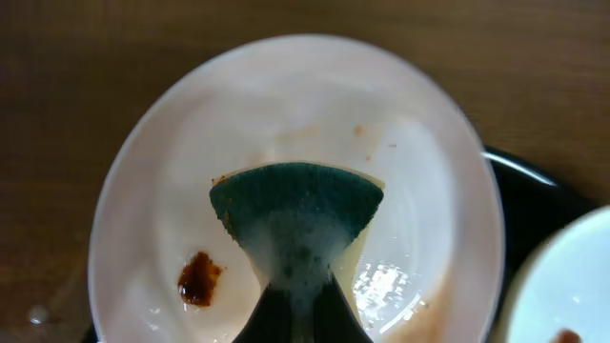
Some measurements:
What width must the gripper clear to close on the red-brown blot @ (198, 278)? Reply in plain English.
About 17 millimeters, judging by the image.
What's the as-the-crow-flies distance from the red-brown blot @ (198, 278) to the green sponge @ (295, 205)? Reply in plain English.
About 94 millimeters.
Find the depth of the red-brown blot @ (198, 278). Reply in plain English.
The depth is 150 millimeters.
